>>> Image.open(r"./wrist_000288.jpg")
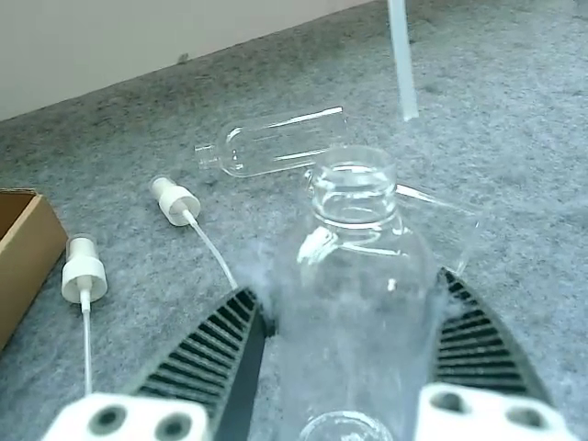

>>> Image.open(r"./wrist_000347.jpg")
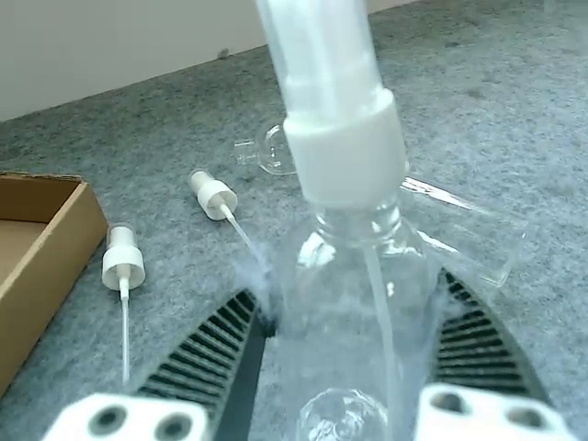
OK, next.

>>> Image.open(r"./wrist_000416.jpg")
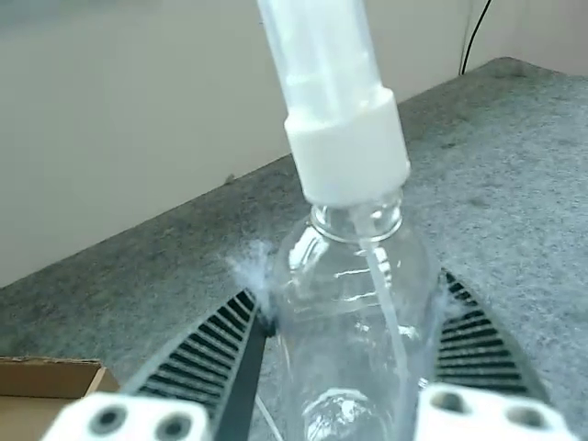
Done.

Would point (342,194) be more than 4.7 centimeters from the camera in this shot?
Yes.
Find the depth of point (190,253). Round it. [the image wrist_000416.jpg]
Approximately 40 centimeters.
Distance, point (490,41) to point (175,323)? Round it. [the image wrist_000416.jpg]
Approximately 60 centimeters.
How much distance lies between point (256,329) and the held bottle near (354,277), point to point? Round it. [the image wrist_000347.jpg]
Approximately 3 centimeters.
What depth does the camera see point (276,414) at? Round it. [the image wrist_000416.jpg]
Approximately 26 centimeters.
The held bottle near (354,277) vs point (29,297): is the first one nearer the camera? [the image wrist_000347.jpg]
Yes.
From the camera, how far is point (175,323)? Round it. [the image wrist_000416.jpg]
Approximately 33 centimeters.
